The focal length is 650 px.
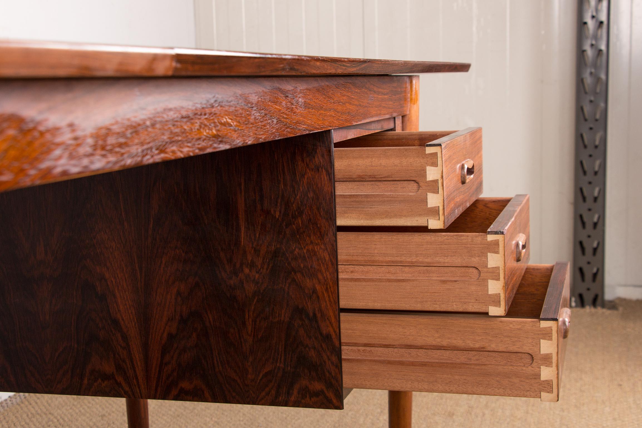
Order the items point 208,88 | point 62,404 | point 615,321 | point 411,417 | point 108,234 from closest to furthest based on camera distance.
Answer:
point 208,88 → point 108,234 → point 411,417 → point 62,404 → point 615,321

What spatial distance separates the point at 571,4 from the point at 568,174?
62 cm

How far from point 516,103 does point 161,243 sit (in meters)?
1.97

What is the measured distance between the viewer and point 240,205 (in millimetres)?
762

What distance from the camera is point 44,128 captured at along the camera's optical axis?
322 mm

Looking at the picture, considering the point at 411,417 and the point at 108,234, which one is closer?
the point at 108,234

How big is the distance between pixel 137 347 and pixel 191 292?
11 centimetres

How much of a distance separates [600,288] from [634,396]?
0.79m

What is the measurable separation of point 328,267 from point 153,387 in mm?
293

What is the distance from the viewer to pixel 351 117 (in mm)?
835

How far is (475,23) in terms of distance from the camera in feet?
8.08

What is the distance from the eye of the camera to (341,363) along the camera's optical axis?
2.44ft

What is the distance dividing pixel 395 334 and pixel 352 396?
32.8 inches

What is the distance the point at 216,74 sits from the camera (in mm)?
450

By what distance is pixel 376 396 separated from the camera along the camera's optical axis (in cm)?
176

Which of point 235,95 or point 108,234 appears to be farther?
point 108,234

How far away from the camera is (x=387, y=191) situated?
92cm

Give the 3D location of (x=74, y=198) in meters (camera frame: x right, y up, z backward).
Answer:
(-0.32, 0.02, -0.85)

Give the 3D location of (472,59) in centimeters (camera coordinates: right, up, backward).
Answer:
(58, 59, -249)

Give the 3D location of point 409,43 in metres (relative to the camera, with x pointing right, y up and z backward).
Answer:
(0.35, 0.67, -2.55)

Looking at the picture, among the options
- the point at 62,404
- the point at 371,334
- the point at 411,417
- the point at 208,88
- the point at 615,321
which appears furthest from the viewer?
the point at 615,321

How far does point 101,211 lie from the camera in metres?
0.84

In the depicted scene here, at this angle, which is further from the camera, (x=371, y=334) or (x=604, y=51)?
(x=604, y=51)
